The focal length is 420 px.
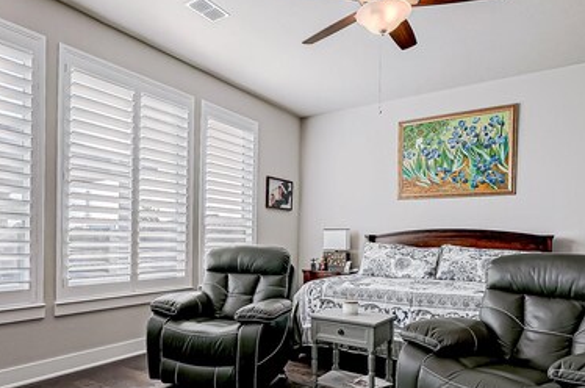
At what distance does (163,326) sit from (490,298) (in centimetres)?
221

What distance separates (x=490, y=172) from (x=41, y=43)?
15.9 ft

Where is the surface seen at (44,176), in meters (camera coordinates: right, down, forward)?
(-1.97, -0.14, 3.09)

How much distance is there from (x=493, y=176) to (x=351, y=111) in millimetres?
2070

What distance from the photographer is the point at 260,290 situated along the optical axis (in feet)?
11.2

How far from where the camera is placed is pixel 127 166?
3785 mm

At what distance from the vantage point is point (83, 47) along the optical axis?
3527 millimetres

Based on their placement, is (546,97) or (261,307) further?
(546,97)

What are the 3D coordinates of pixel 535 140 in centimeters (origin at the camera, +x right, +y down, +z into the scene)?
(265, -56, 512)

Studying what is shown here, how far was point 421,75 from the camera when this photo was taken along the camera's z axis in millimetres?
5141

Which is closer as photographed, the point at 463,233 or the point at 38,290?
the point at 38,290

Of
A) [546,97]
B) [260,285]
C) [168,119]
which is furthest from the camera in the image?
[546,97]

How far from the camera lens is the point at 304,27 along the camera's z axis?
3931mm

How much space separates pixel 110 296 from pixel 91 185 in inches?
39.8

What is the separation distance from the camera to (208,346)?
2.71 meters

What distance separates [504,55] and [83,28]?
4.07 m

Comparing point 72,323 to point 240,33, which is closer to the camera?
point 72,323

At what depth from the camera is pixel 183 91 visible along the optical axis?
4.53 m

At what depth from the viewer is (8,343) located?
2.75 meters

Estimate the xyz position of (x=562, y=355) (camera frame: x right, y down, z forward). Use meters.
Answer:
(1.45, 0.90, 2.40)

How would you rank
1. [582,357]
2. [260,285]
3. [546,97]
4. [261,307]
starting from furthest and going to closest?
[546,97] → [260,285] → [261,307] → [582,357]

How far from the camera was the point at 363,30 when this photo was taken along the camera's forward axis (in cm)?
401

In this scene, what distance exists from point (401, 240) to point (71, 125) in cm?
409
